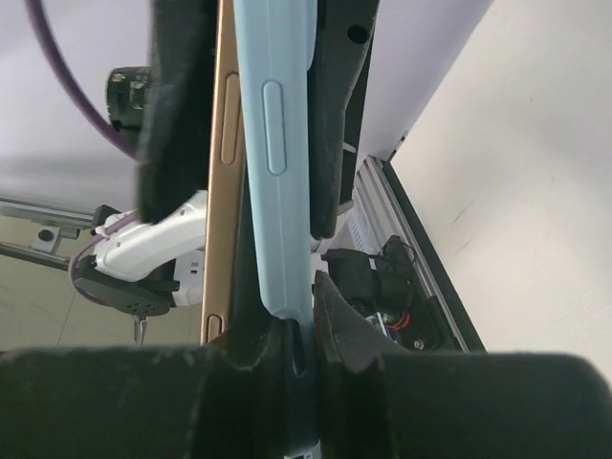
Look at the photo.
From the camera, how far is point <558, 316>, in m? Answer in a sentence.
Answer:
The distance between the lens and point <558, 316> is 0.356 m.
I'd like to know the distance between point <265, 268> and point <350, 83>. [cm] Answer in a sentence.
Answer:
Point <265, 268> and point <350, 83> are 6.4 cm apart.
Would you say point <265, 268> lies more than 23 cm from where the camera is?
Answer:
No
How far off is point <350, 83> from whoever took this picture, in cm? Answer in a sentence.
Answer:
Seen from the camera, point <350, 83> lies at a depth of 11.6 cm.
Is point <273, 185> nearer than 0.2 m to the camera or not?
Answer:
Yes
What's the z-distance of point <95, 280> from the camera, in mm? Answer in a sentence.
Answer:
From where the picture was taken, point <95, 280> is about 374 mm away.
